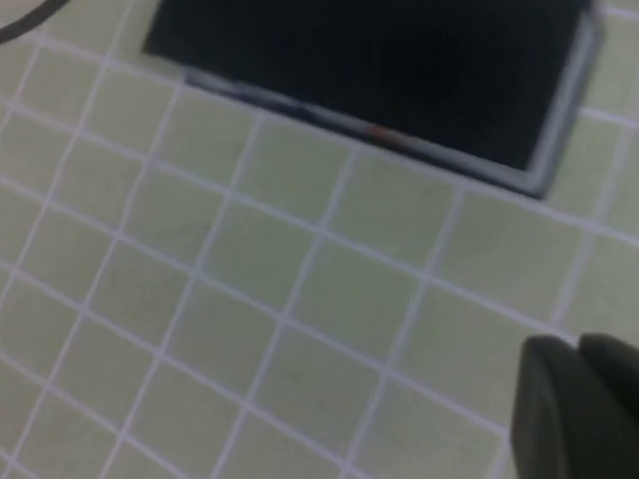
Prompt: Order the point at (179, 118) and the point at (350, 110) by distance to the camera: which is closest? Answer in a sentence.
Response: That would be the point at (350, 110).

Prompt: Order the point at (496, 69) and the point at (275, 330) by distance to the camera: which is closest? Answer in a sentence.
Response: That would be the point at (496, 69).

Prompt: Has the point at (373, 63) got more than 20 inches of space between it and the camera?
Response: no

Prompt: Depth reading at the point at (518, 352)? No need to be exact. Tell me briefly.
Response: Somewhere near 11 inches.

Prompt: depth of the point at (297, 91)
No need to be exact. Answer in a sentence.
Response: That's 12 inches.

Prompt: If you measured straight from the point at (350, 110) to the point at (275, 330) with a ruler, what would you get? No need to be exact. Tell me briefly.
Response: approx 4 inches

